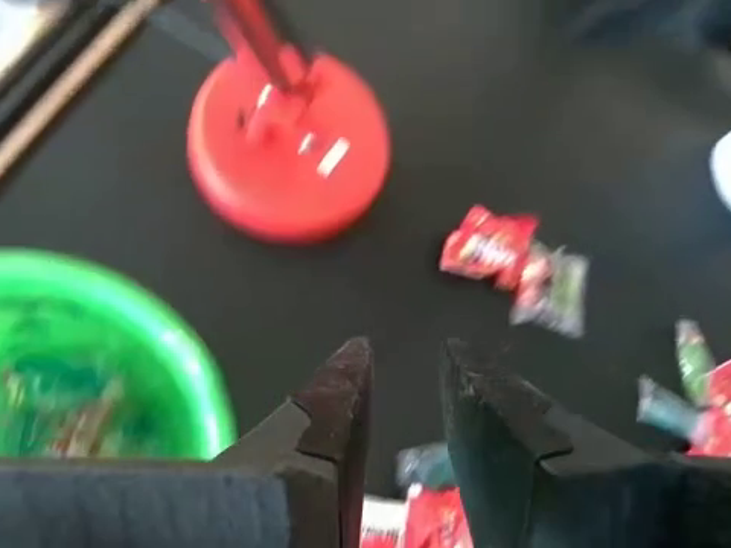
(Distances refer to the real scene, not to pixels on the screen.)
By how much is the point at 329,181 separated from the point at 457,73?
0.619 feet

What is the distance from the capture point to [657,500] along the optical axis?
0.038 meters

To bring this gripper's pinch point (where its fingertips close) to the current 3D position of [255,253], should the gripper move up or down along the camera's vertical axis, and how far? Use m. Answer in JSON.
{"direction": "up", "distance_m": 0.035}

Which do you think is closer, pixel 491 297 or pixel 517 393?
pixel 517 393

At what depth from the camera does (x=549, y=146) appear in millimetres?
465

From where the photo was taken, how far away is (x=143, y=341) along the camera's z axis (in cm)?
21.0

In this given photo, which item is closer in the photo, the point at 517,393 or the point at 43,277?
the point at 517,393

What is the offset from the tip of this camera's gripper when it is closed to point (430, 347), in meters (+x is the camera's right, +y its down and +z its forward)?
(0.039, 0.037, 0.269)

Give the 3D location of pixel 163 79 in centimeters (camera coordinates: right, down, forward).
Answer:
(-15.0, -14.4, 36.5)

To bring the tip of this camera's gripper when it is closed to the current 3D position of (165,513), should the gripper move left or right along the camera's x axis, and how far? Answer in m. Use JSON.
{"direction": "left", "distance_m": 0.024}

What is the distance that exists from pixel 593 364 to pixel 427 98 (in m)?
0.273

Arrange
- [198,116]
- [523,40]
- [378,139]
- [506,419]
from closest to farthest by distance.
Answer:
[506,419] → [198,116] → [378,139] → [523,40]

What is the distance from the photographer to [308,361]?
1.137 ft

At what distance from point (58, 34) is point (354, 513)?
15.52 inches

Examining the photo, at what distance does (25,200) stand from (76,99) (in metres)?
0.081

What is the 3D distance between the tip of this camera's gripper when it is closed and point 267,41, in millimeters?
228

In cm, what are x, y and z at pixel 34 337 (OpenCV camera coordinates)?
(-16.4, 3.1, 24.2)

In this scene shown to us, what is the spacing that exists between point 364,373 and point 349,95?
1.087 feet

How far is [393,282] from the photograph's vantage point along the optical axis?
38.2cm

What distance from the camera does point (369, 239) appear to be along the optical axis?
1.263ft

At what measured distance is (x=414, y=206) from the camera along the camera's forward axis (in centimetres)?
40.5

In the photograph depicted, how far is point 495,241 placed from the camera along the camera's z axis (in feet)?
1.313

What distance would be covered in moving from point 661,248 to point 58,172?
0.519 meters

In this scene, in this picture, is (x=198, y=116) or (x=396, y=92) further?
(x=396, y=92)

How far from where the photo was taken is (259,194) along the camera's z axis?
33.8 cm

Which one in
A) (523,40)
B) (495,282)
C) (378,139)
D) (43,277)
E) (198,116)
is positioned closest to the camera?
(43,277)

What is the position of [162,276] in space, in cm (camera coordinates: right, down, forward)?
(-13.6, 0.2, 33.0)
